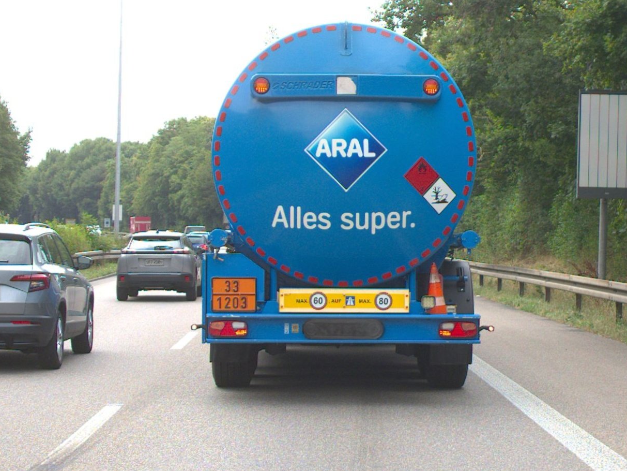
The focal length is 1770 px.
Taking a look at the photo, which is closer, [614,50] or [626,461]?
[626,461]

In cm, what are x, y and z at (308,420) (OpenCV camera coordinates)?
(-4, 148, 1433)

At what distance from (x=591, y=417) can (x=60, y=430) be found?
4.39 meters

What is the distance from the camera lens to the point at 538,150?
203 feet

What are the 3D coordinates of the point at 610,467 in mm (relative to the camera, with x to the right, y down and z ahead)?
(1913, 1484, 11381)

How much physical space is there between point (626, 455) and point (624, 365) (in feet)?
28.2

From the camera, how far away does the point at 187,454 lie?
39.0ft

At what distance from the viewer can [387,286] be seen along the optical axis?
1509 cm

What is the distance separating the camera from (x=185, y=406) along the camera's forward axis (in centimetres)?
1532

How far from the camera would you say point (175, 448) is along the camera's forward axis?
1221 cm

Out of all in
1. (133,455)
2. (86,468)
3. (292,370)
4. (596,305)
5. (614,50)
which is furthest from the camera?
(596,305)

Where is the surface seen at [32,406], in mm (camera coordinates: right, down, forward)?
(-2419, 1463, 15283)

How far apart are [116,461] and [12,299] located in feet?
21.6

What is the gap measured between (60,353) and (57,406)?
3384 millimetres

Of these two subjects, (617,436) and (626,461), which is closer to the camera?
(626,461)

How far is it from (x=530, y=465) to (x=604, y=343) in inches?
536

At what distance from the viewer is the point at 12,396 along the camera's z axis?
16.2m

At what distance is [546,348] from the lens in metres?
23.9

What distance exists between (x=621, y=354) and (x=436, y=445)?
34.1 feet

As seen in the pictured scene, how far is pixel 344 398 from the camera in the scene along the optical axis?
52.6 feet

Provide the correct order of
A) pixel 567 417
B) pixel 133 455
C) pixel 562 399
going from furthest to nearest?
pixel 562 399 > pixel 567 417 > pixel 133 455

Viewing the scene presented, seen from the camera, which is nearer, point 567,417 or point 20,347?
point 567,417

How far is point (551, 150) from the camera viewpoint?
189ft
